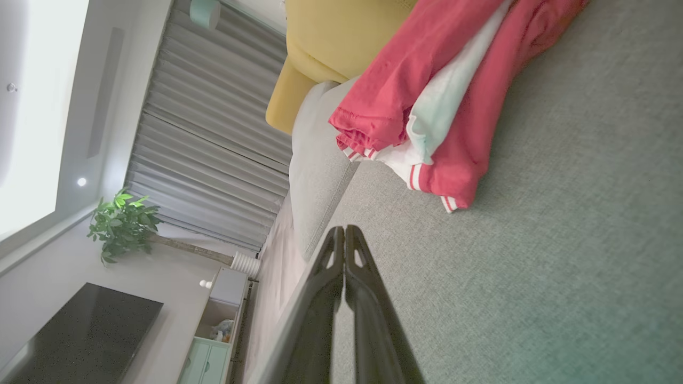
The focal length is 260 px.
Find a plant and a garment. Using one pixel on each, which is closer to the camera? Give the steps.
Plant: pixel (123, 224), depth ~ 279.6 cm
Garment: pixel (437, 106), depth ~ 16.4 cm
Compare the depths: 16.4 < 279.6
Closer to the camera: garment
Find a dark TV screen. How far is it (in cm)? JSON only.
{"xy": [80, 331], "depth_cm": 202.2}
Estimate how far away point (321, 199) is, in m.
0.653
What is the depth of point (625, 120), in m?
0.111
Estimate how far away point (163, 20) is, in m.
2.824
